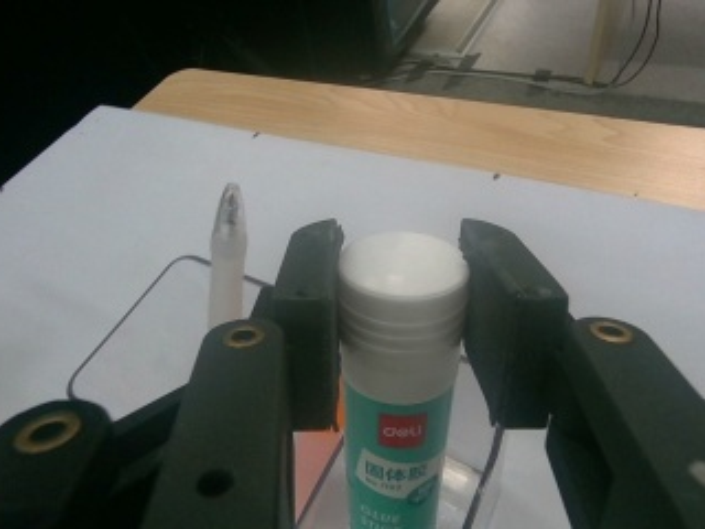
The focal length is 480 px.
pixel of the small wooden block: small wooden block not visible
further back: the spot at x=576, y=278 or the glue stick: the spot at x=576, y=278
depth of the spot at x=294, y=322: 7.6 centimeters
